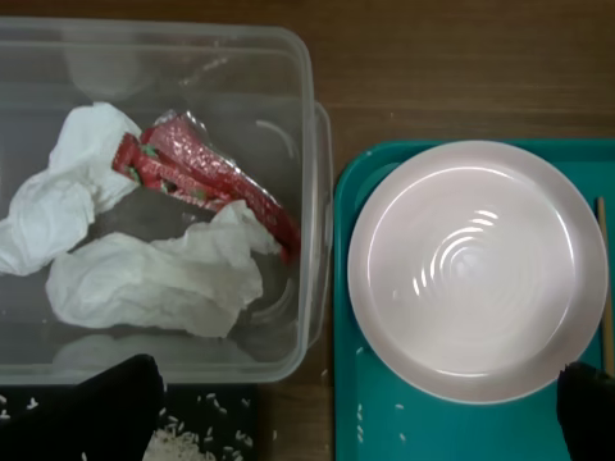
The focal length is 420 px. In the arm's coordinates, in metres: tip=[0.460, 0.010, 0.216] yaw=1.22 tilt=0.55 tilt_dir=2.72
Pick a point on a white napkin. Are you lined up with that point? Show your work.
White napkin: pixel (76, 190)
Where the gripper would land: (348, 304)
Error right in the image ≈ -0.184 m
Error up in the image ≈ 0.077 m
Image right, in the arm's axes = (cos(yaw), sin(yaw)) = (cos(1.22), sin(1.22)) = (0.344, 0.939)
Image up, in the arm's axes = (-sin(yaw), cos(yaw)) = (-0.939, 0.344)
Move = error right * image right + error up * image up = -0.184 * (0.344, 0.939) + 0.077 * (-0.939, 0.344) = (-0.136, -0.146) m
New position = tip + move = (0.460, 0.010) + (-0.136, -0.146) = (0.324, -0.136) m
Distance to move = sqrt((-0.136)^2 + (-0.146)^2) = 0.200 m
Lined up (within 0.02 m)? 0.200 >= 0.02, so no
